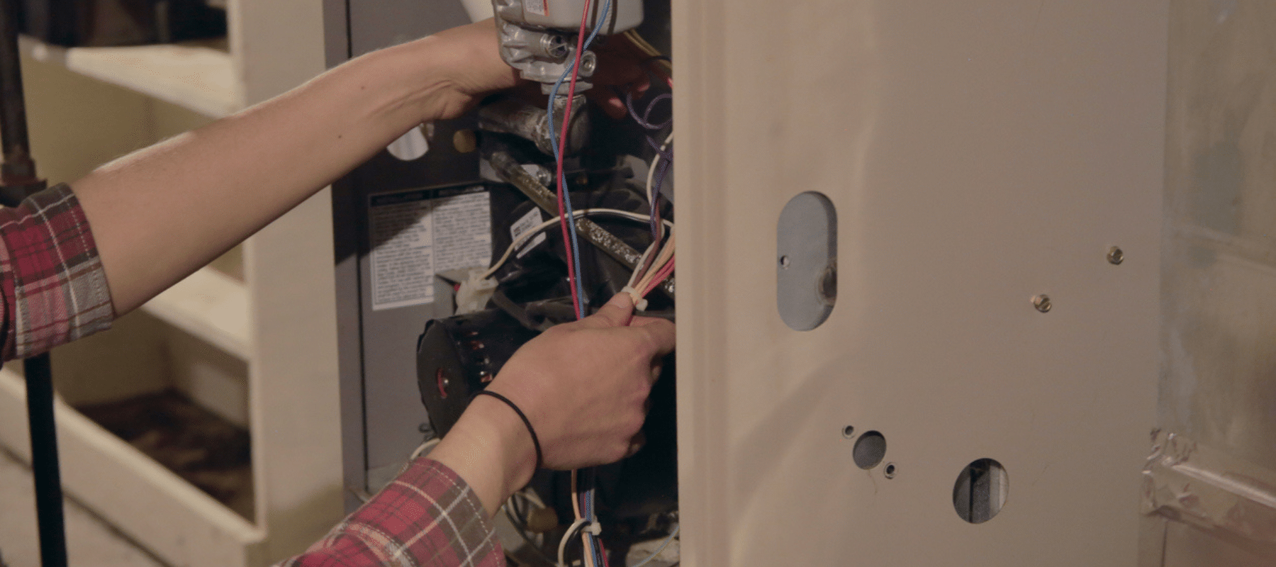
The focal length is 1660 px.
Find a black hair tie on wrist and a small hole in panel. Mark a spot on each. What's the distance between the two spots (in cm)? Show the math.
Black hair tie on wrist: pixel (524, 423), depth ~ 105.7 cm
Small hole in panel: pixel (807, 261), depth ~ 101.1 cm
Difference across the image ~ 20.3 cm
Depth difference = 105.7 - 101.1 = 4.6 cm
Straight-line distance = sqrt(difference across the image**2 + depth difference**2) = sqrt(20.3**2 + 4.6**2) = 20.8 cm
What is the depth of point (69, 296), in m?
1.134
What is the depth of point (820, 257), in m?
1.016
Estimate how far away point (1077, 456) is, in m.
1.111
